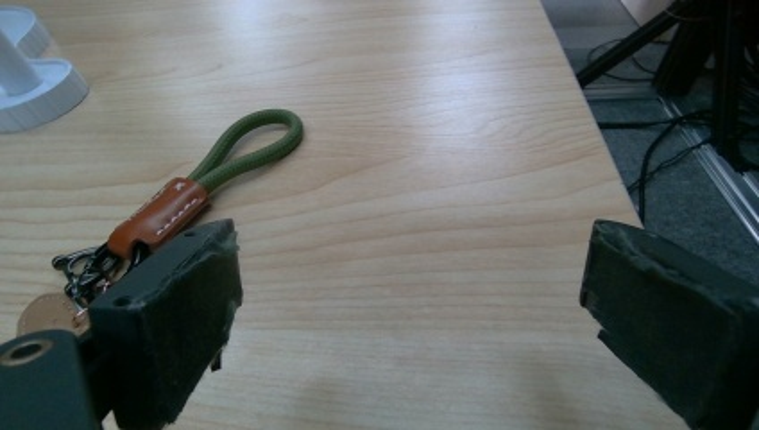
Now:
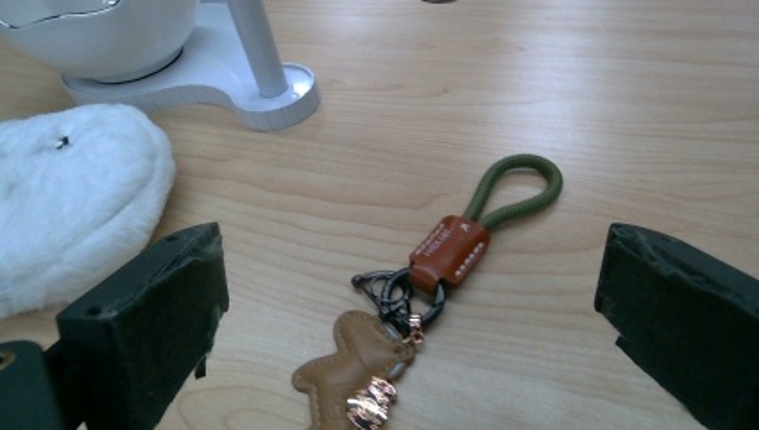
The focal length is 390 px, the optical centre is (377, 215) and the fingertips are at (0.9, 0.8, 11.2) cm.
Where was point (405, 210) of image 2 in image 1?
[142, 184]
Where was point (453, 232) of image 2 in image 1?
[165, 192]
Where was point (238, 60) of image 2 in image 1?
out of view
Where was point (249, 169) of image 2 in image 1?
out of view
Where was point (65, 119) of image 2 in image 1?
out of view
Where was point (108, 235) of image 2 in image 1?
out of view
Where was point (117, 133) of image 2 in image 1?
out of view
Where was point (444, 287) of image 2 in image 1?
[141, 249]
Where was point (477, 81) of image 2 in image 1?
[252, 54]
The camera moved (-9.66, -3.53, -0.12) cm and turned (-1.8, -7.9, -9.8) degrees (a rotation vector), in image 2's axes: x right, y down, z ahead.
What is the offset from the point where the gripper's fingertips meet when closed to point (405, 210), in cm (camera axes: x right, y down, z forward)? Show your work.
In image 1: (142, 184)
Lens distortion: small
Without the rotation = (142, 184) rotated by (1.8, 7.9, 9.8) degrees = (218, 141)
Parallax in x = 218 - 405 = -187 px
Pixels from centre = 218 - 377 = -159 px
Depth = (focal length × move right - pixels from centre × move ahead) / parallax = (390 × (-9.66) - (-159) × (-0.12)) / (-187) = (-3767.4 - 19.08) / (-187) = -3786.48 / (-187) = 20.2 cm
Right of the camera = (x - centre x) × depth / focal length = (405 - 377) × 20.2 / 390 = 1.5 cm
Down from the camera = (y - centre y) × depth / focal length = (210 - 215) × 20.2 / 390 = -0.3 cm
Offset = (right, down, depth) - fingertips = (1.5, -0.3, 20.2) - (0.9, 0.8, 11.2) = (0.6, -1.1, 9.0) cm
Between the fingers? no
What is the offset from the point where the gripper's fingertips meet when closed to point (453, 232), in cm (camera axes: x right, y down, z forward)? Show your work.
In image 1: (165, 192)
Lens distortion: small
Without the rotation = (165, 192) rotated by (1.8, 7.9, 9.8) degrees = (237, 152)
Parallax in x = 237 - 453 = -216 px
Pixels from centre = 237 - 377 = -140 px
Depth = (focal length × move right - pixels from centre × move ahead) / parallax = (390 × (-9.66) - (-140) × (-0.12)) / (-216) = (-3767.4 - 16.8) / (-216) = -3784.2 / (-216) = 17.5 cm
Right of the camera = (x - centre x) × depth / focal length = (453 - 377) × 17.5 / 390 = 3.4 cm
Down from the camera = (y - centre y) × depth / focal length = (232 - 215) × 17.5 / 390 = 0.8 cm
Offset = (right, down, depth) - fingertips = (3.4, 0.8, 17.5) - (0.9, 0.8, 11.2) = (2.5, 0.0, 6.3) cm
Between the fingers? no
